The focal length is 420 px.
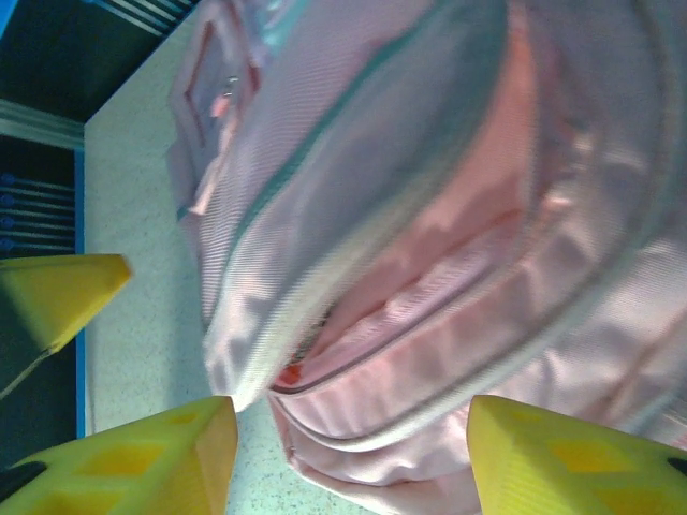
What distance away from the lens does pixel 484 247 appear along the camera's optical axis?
0.150 metres

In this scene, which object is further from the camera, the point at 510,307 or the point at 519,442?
the point at 510,307

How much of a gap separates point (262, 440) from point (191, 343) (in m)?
0.145

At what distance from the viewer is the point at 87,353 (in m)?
0.652

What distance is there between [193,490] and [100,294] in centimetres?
14.2

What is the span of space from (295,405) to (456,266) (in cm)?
13.0

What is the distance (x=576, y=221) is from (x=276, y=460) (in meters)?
0.320

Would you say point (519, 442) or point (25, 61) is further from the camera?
point (25, 61)

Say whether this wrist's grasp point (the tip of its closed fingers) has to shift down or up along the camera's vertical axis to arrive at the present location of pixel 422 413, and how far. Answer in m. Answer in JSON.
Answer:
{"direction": "down", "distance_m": 0.028}

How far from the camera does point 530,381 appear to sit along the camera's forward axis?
6.10 inches

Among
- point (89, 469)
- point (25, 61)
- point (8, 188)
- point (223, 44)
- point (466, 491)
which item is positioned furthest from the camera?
point (8, 188)

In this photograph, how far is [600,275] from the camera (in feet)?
0.441

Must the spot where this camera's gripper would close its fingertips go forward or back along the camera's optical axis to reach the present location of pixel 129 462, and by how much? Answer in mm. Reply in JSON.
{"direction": "back", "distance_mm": 21}

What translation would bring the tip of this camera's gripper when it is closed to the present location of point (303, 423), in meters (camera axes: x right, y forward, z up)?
(-0.025, 0.139, -0.055)

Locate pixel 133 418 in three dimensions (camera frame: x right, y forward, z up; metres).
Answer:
(-0.273, 0.538, -0.203)

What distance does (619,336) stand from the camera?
141 mm

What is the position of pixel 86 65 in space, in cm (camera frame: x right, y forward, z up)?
(-38.0, 61.1, 28.8)

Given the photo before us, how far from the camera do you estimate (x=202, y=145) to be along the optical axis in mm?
326

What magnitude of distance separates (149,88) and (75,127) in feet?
0.922

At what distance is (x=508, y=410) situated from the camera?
0.263ft

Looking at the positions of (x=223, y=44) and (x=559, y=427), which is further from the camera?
(x=223, y=44)

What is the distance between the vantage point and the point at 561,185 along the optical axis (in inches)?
5.46

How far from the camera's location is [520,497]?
0.067 meters

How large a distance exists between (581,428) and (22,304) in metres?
0.187

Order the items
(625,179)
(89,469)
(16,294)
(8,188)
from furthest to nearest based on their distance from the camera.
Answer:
(8,188) → (16,294) → (625,179) → (89,469)

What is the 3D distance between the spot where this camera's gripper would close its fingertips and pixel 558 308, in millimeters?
86

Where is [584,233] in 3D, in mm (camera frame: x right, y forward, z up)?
(78, 135, 9)
